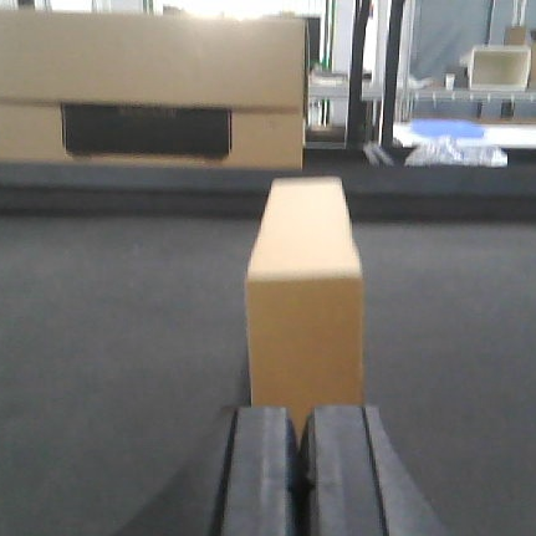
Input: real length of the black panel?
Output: around 251 mm
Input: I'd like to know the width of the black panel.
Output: around 75 mm
